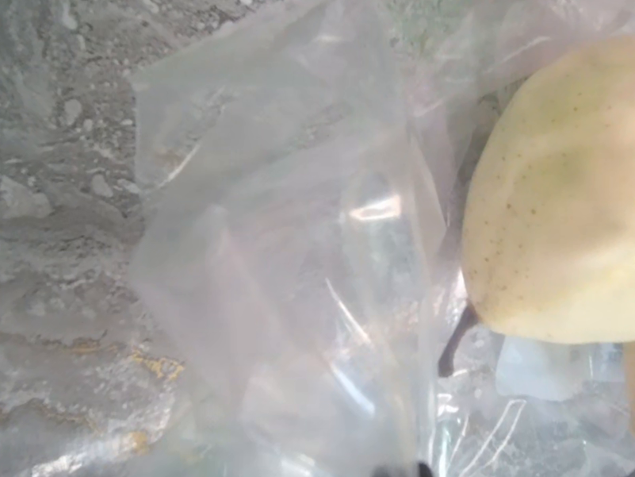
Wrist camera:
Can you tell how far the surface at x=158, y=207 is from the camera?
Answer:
about 14 centimeters
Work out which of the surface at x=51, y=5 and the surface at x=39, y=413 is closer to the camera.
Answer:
the surface at x=51, y=5
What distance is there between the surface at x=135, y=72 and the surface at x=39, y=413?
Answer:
about 8 centimeters
